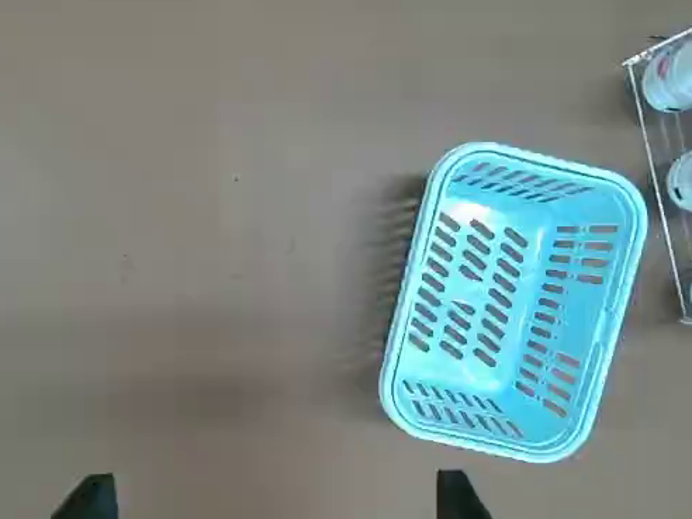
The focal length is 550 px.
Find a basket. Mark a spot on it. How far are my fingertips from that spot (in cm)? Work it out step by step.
Where the fingertips would meet: at (281, 476), depth ≈ 15.6 cm
Basket: at (480, 284), depth ≈ 63.3 cm
Forward = object depth − fingertip depth = 63.3 − 15.6 = 47.7 cm
Right of the fingertips ≈ 20.5 cm
Down from the fingertips ≈ -5.5 cm
Distance = √(forward² + right² + down²) = √(47.7² + 20.5² + (-5.5)²) = 52.2 cm
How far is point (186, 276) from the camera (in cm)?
62.9
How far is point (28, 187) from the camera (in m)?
0.618
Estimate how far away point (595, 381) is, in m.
0.498
